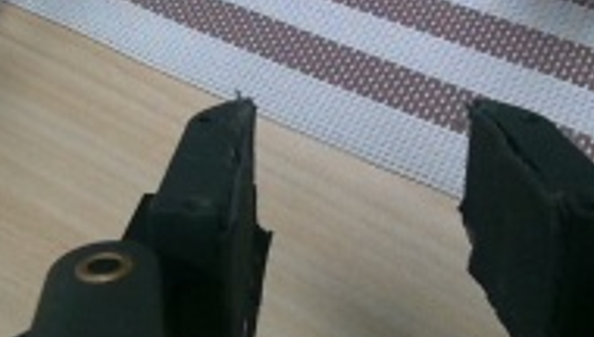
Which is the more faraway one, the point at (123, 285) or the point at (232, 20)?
point at (232, 20)
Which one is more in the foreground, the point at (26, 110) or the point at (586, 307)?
point at (586, 307)
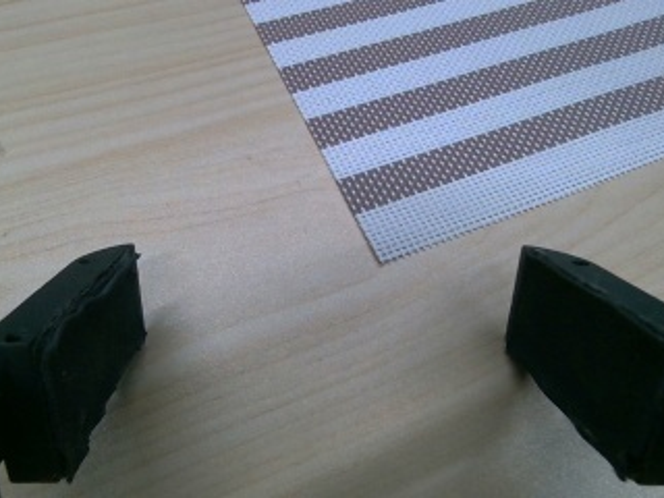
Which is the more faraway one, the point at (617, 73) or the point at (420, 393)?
point at (617, 73)
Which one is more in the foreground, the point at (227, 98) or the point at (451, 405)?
point at (451, 405)
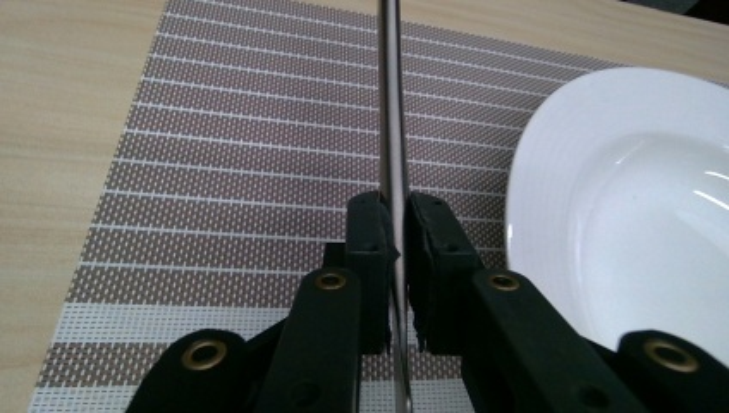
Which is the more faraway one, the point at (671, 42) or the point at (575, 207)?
point at (671, 42)
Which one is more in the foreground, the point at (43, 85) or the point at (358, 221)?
point at (358, 221)
